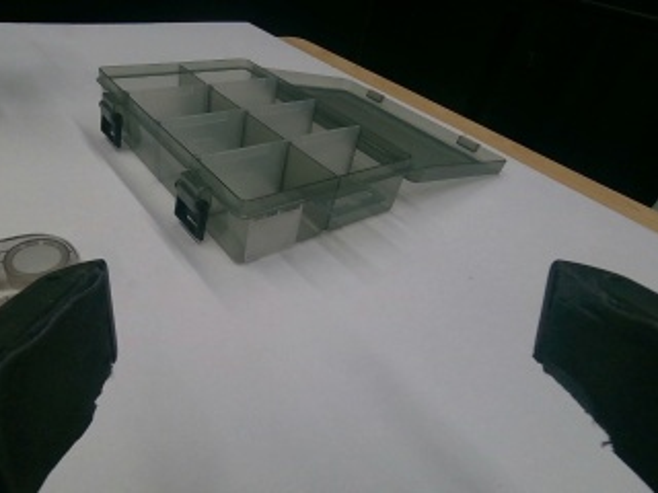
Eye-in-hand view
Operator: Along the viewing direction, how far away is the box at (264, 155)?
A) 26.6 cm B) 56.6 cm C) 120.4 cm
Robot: A
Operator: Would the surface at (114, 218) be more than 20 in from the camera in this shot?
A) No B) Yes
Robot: A
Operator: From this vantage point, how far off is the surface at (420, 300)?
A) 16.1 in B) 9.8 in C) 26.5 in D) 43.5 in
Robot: B
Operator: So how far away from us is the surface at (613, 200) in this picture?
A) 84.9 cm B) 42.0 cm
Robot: B
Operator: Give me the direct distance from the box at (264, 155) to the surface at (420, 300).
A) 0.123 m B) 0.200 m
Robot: A
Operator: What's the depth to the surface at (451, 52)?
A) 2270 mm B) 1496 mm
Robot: B
